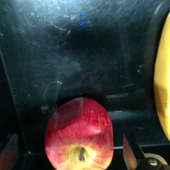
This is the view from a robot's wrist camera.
What's the distance from the claw tips to the apple at [79, 137]? (in inches) Tell me briefly. -> Measured at the fingertips, my distance to the apple at [79, 137] is 0.6 inches.
